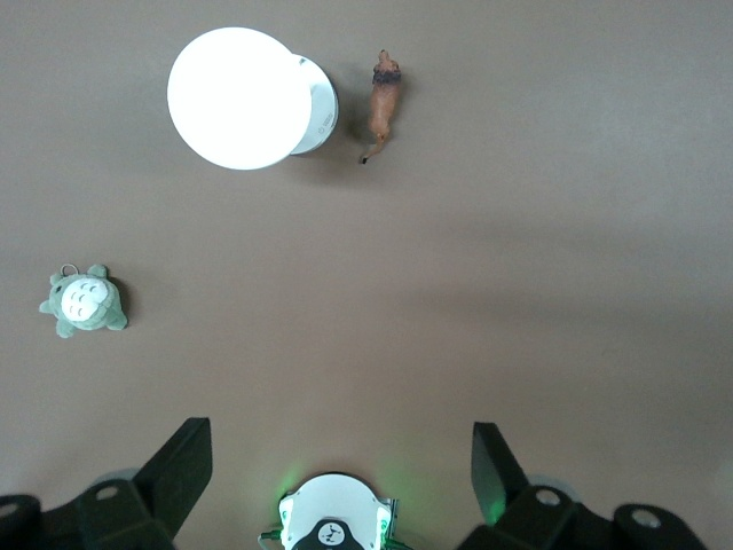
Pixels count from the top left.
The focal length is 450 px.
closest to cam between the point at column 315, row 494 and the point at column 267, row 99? the point at column 267, row 99
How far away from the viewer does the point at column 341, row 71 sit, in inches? 22.2 in
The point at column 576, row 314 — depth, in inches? 25.6 in
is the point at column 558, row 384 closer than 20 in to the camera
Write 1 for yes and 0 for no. 0
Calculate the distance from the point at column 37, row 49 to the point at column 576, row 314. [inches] 31.9 in
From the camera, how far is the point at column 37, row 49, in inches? 22.2 in
